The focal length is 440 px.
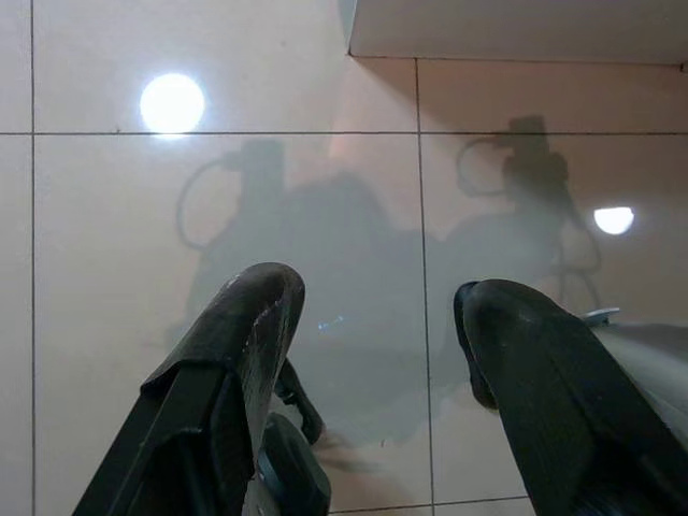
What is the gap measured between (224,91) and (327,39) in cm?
17.5

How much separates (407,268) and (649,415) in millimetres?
615

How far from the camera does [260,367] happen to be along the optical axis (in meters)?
0.077

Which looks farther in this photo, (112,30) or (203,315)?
(112,30)

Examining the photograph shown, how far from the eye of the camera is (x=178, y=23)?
24.74 inches

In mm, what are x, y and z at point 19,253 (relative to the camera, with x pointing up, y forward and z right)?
(12, 606, -461)

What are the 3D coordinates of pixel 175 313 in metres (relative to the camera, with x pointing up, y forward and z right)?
(-0.077, 0.637, -0.252)

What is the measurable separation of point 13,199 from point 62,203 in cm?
6.6

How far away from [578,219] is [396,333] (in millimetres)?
354

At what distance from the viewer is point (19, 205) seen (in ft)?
1.989

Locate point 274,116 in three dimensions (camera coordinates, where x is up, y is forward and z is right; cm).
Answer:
(21.6, 64.4, -10.7)

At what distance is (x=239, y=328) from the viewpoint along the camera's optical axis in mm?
71

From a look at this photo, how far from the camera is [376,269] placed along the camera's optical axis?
0.668 metres

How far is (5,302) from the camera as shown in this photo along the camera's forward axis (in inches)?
23.94

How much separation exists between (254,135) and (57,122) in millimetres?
277

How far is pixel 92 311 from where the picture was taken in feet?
2.049

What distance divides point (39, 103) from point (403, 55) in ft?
1.758

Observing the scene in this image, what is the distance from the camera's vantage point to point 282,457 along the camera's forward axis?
0.293 metres

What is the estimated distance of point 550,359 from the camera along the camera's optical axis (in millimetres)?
70
